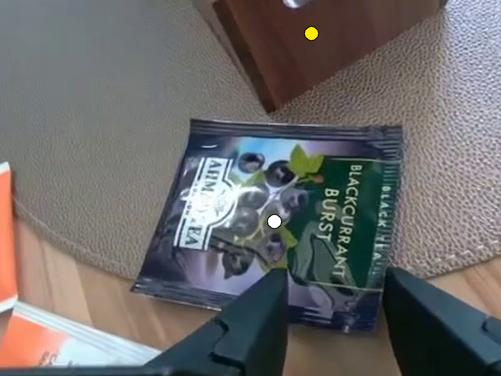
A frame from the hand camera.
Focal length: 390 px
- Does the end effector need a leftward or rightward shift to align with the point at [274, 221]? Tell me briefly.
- Left.
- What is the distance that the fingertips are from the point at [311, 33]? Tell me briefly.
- The point at [311, 33] is 7.6 cm away.
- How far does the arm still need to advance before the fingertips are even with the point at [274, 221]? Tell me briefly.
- Estimated 1.4 cm.
